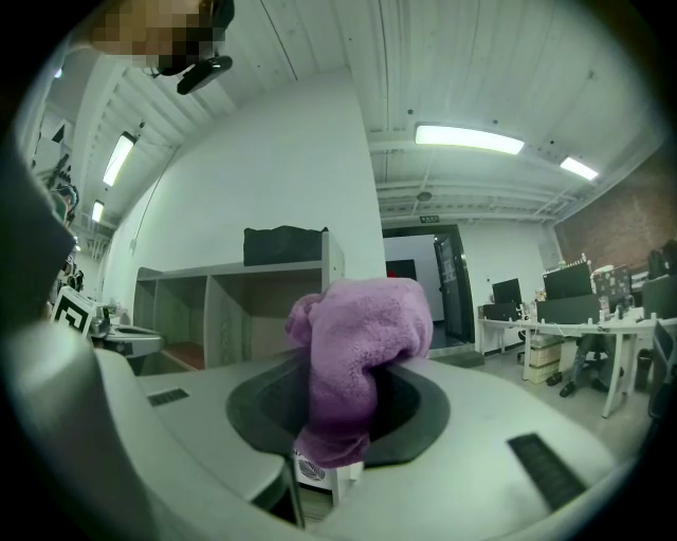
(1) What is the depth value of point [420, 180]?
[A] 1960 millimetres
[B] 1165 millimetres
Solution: [A] 1960 millimetres
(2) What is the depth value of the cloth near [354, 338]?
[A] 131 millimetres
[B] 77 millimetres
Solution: [B] 77 millimetres
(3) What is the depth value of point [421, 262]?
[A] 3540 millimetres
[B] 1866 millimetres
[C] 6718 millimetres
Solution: [A] 3540 millimetres
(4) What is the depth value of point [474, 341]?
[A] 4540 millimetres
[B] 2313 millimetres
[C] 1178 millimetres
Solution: [B] 2313 millimetres
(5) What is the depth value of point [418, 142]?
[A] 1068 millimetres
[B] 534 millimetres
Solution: [A] 1068 millimetres
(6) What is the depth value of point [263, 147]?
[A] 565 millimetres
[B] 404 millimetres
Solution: [A] 565 millimetres
